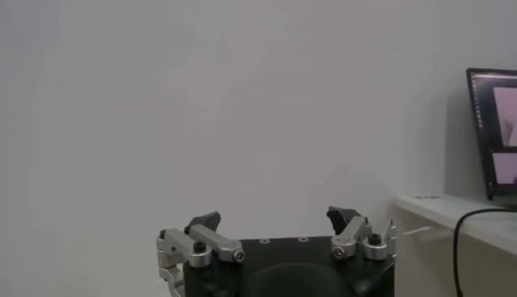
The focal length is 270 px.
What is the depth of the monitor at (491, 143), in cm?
47.8
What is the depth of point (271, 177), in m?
0.474
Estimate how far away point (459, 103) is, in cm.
50.2
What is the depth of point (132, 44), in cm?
45.3
